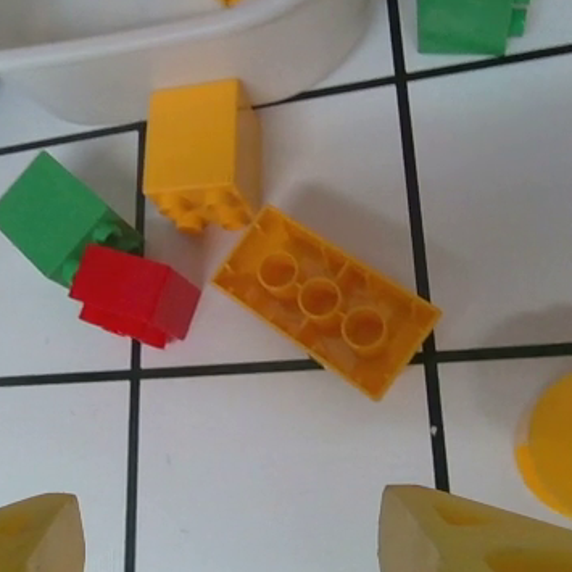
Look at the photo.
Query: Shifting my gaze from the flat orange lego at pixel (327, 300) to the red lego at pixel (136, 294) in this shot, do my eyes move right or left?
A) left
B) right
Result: A
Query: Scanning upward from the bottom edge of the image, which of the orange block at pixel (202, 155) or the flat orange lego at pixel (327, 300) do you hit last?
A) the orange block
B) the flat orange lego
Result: A
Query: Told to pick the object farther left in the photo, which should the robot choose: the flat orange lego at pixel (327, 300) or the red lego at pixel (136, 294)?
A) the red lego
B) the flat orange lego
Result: A
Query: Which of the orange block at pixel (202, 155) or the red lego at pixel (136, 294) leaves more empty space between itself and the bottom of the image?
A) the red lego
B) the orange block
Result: B
